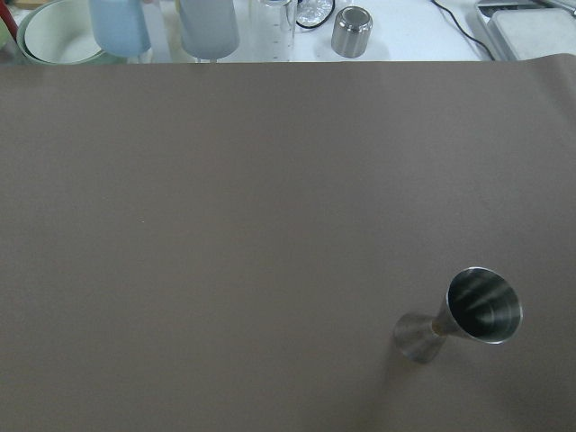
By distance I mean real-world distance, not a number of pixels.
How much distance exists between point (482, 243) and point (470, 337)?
0.18 metres

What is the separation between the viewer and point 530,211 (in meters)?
0.43

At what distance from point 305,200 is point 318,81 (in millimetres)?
160

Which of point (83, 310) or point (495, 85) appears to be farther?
point (495, 85)

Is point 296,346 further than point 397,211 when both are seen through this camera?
No

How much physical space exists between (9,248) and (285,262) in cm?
24.5

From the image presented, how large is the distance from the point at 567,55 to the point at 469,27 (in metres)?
0.22

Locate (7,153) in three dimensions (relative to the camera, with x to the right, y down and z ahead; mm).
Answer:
(-278, -64, 413)

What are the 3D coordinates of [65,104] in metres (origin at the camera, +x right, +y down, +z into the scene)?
(-0.238, -0.121, 0.445)

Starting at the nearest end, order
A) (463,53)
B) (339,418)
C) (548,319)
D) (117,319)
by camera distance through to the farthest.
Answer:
(339,418), (117,319), (548,319), (463,53)

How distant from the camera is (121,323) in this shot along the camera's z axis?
347 millimetres

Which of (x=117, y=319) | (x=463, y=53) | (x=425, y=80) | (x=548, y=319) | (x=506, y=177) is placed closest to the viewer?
(x=117, y=319)

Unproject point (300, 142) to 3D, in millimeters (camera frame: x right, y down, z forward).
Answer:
(12, -81, 445)

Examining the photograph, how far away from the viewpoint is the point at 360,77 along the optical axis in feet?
1.62

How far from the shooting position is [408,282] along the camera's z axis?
15.03 inches

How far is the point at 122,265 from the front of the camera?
1.213 ft

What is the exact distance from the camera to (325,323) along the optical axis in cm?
35.9

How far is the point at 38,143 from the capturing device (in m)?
0.42

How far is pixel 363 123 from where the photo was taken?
462mm

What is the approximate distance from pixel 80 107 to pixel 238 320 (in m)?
0.29

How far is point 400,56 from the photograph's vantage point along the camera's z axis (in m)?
0.67

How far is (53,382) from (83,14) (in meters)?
0.51

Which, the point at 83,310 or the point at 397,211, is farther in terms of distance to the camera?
the point at 397,211
